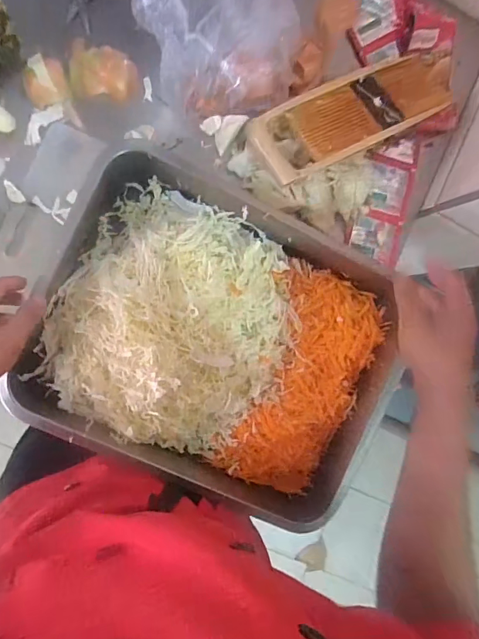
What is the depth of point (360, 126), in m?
0.571
